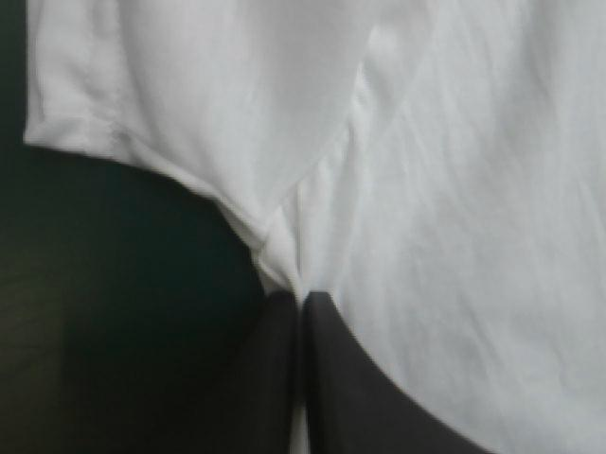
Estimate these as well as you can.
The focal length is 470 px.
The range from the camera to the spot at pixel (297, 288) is twelve centimetres.
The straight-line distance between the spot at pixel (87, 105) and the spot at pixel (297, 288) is seven centimetres.
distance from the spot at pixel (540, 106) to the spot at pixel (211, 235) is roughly nine centimetres
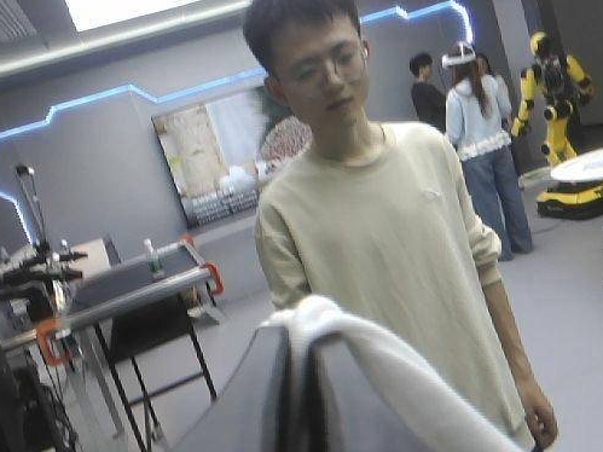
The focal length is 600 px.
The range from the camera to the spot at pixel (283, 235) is one hundred seventeen centimetres.
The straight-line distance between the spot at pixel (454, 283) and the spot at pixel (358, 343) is one hundred nine centimetres.
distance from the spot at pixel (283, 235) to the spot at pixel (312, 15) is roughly forty-two centimetres
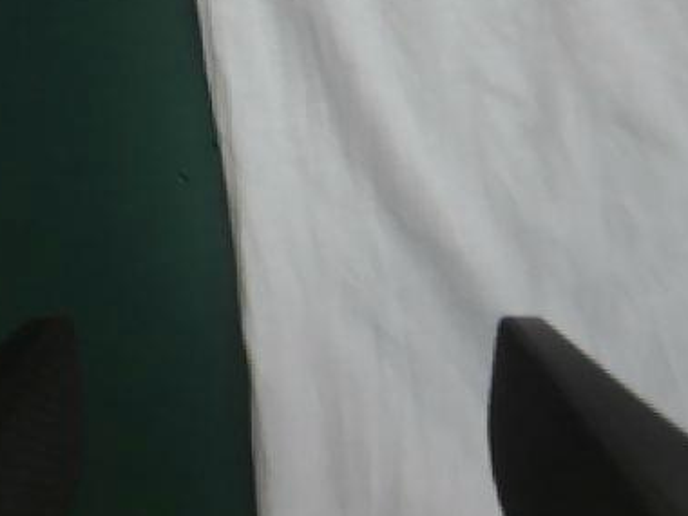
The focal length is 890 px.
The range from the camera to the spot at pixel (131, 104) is twenty-six centimetres.
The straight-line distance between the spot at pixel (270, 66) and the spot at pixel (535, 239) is nine centimetres.
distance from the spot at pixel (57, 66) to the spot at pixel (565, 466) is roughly twenty-one centimetres
